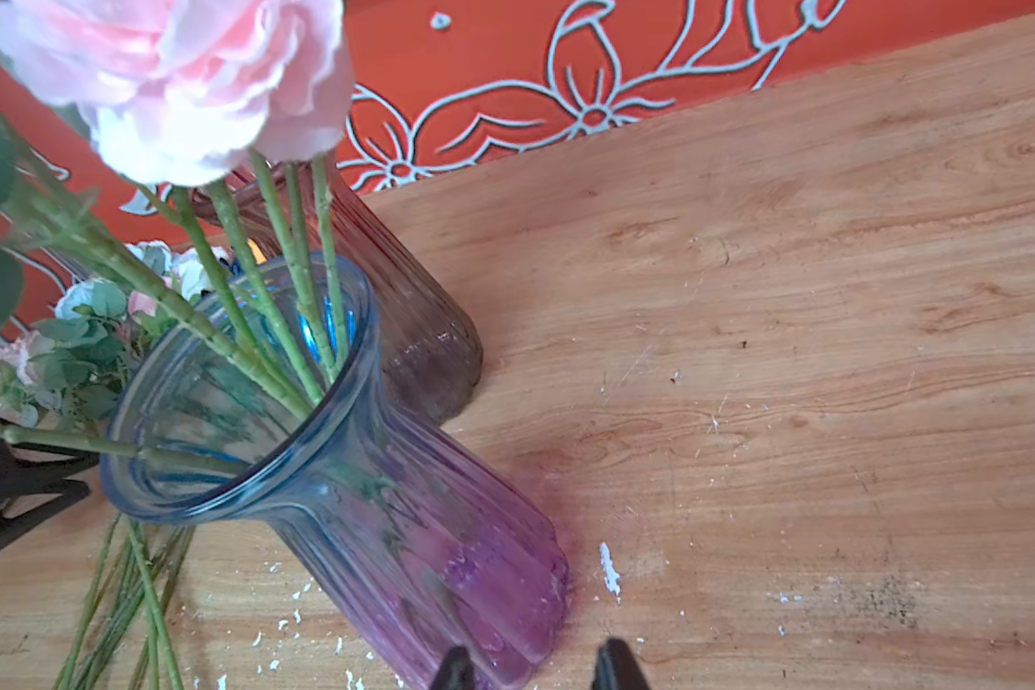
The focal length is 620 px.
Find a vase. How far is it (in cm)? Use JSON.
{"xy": [426, 547], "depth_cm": 24.9}
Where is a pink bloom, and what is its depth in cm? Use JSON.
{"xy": [169, 15], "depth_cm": 10.9}
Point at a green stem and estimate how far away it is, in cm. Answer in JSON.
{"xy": [150, 600], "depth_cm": 43.4}
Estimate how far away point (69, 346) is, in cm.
59.7
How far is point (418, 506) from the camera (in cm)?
24.3
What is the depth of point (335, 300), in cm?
21.6
